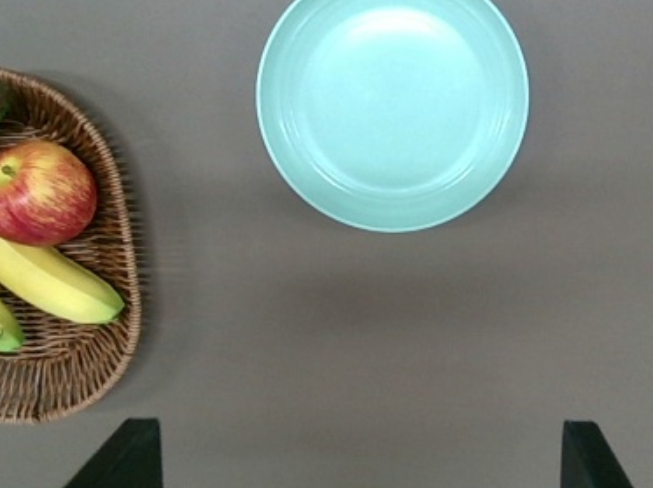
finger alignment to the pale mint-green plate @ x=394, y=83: Right: 1 mm; up: 103 mm.
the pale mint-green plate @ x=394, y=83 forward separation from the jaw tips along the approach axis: 356 mm.
